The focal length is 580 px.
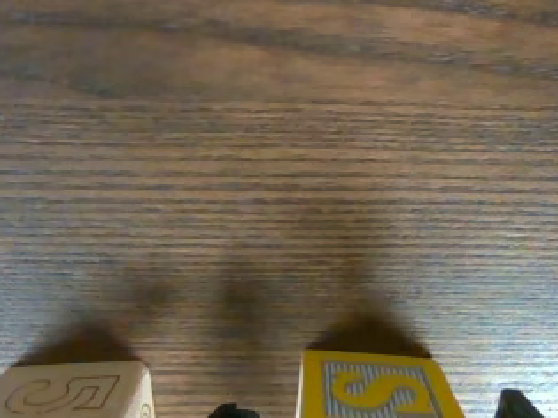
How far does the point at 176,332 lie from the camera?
0.13 m

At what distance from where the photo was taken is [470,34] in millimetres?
112

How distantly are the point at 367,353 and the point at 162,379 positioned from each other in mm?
45

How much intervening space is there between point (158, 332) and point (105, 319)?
0.01 meters

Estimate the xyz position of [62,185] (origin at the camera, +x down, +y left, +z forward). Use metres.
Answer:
(-0.005, 0.042, 0.121)

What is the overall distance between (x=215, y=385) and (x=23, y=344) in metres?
0.04

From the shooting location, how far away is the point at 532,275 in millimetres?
120

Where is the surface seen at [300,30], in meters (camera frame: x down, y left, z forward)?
(-0.034, -0.004, 0.113)

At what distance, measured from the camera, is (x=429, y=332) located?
0.12 m

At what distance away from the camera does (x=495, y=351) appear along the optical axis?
0.407 feet

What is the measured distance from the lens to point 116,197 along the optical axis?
121mm

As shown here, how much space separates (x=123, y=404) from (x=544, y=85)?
10.4cm

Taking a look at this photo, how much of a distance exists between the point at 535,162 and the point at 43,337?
0.11m

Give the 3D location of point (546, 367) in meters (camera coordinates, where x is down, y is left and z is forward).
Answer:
(0.036, -0.061, 0.124)

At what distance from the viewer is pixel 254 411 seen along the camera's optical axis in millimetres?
127

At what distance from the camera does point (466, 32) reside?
0.366 ft

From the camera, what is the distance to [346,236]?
121 mm

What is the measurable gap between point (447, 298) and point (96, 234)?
0.07 meters
